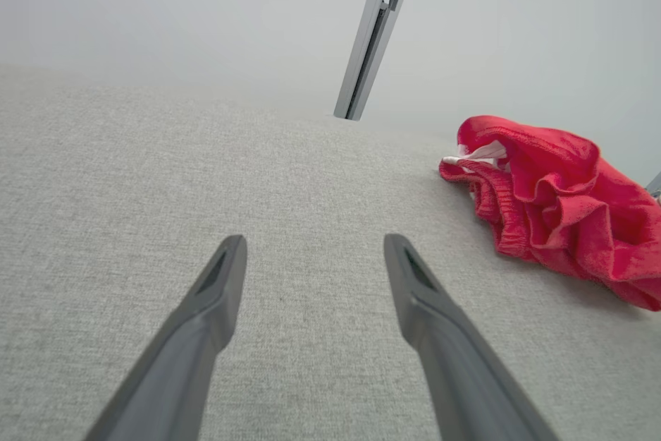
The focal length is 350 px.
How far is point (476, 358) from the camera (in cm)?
6.4
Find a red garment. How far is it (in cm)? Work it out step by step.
Pixel: (578, 221)
Endpoints: (543, 264), (590, 142)
Size in pixels = √((590 - 543)² + (264 - 142)²) = 131 px
Real size ≈ 9.1 cm
Depth = focal length × real size / size in pixels = 350 × 9.1 / 131 = 24.3 cm
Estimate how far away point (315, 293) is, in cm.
19.6
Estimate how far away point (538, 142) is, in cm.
24.3
